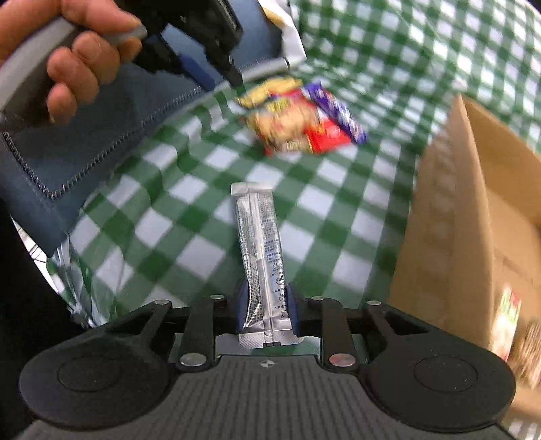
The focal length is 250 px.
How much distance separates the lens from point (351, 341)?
65mm

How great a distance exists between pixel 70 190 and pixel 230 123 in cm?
23.1

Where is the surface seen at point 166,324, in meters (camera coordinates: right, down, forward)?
(-0.035, 0.033, 0.077)

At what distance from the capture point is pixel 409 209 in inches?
11.01

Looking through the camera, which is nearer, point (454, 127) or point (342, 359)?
point (342, 359)

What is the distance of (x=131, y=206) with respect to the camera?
0.716ft

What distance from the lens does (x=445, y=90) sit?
1.225ft

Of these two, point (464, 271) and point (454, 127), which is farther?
point (454, 127)

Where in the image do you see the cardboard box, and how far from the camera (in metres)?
(473, 216), 0.116 metres

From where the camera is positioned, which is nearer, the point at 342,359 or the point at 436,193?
the point at 342,359

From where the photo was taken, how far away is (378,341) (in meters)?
0.066

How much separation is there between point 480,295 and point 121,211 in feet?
0.903

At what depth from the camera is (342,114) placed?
0.331 m

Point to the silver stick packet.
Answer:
[260, 250]

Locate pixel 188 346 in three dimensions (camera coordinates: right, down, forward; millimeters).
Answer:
(-22, 33, 62)

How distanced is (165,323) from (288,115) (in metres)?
0.264

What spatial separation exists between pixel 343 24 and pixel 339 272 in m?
0.521

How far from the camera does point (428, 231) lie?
189 millimetres

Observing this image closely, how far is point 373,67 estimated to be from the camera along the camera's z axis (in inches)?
17.46

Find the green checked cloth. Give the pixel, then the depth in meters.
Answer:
(189,189), 0.259 meters
